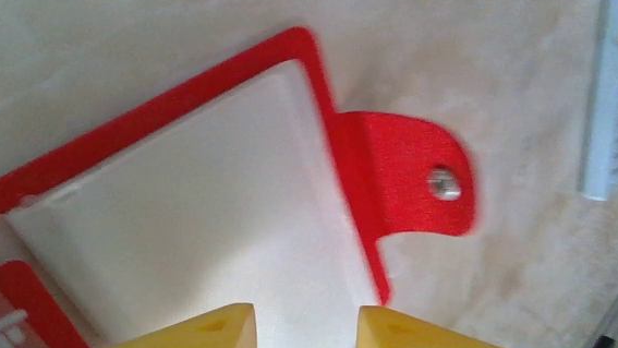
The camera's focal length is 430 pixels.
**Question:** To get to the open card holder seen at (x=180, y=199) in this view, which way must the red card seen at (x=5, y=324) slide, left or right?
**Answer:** right

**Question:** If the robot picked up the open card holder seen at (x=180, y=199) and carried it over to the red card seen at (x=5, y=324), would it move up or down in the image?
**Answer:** down

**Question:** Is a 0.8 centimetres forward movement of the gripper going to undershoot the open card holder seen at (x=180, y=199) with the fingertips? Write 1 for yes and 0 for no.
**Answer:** 1

